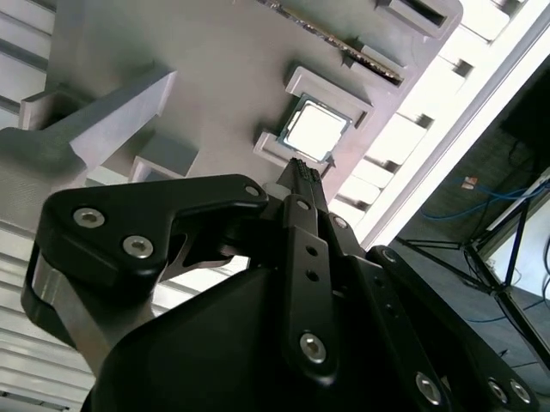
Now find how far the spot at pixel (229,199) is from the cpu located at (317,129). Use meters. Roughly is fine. 0.14m
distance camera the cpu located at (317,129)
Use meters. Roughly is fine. 0.22m
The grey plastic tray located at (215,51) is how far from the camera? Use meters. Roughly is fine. 0.21m
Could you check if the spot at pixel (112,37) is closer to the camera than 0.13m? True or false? False
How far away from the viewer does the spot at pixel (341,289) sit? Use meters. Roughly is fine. 0.10m
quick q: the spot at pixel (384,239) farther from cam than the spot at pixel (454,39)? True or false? True
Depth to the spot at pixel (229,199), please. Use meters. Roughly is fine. 0.10m
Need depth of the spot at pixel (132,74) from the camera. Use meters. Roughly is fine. 0.22m
